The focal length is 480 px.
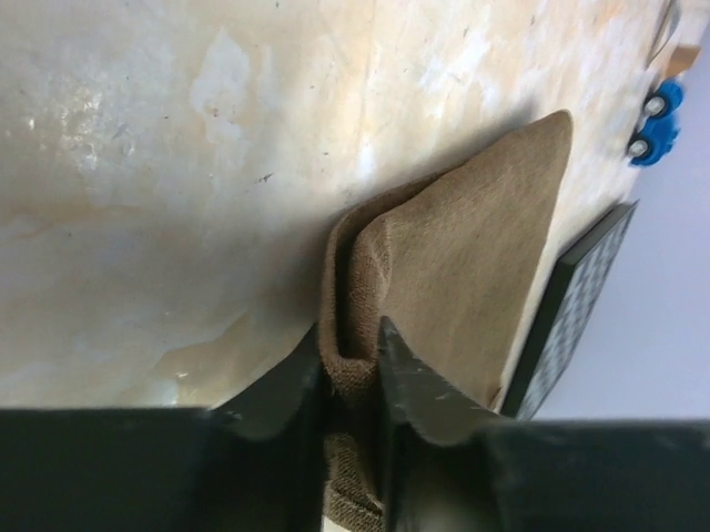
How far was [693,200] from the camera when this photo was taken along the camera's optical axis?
74.9 centimetres

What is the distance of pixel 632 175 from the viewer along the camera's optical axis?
70.1 cm

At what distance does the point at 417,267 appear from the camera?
0.184 m

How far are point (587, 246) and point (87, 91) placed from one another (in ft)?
1.752

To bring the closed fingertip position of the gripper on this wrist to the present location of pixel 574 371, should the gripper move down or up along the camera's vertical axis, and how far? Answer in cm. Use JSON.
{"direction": "down", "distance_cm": 16.9}

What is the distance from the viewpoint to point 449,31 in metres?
0.166

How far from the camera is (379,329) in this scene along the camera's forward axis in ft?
0.430

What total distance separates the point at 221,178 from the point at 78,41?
41 millimetres

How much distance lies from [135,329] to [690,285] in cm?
86.5

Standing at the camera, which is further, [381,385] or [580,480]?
[381,385]

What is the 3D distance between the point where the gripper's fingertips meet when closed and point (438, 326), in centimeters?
8.6

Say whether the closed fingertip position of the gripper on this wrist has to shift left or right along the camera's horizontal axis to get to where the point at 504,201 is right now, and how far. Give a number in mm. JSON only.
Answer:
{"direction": "right", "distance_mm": 71}

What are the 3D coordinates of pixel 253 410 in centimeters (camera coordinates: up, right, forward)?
(-2.3, -1.6, 7.7)

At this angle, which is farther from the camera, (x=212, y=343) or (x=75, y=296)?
(x=212, y=343)

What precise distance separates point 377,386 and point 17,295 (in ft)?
0.238

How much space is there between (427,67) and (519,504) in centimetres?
15.9

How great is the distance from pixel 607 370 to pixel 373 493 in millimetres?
833

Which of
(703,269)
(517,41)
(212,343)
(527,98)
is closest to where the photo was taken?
(212,343)

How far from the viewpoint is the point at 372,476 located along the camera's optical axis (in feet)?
0.377

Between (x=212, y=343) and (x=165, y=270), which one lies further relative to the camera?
(x=212, y=343)

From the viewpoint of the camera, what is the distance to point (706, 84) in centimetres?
74.2

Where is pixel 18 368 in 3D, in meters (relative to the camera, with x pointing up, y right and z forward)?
(-0.020, -0.066, 0.093)

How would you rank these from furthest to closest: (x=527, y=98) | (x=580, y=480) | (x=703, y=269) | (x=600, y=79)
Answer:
1. (x=703, y=269)
2. (x=600, y=79)
3. (x=527, y=98)
4. (x=580, y=480)

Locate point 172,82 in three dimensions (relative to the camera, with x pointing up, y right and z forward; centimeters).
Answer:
(3.7, -3.6, 9.5)

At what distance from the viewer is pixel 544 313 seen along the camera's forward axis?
0.511 meters

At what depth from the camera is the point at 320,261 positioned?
16.1cm

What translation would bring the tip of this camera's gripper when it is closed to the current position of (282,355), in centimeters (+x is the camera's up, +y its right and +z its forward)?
(-1.1, -2.5, 1.6)
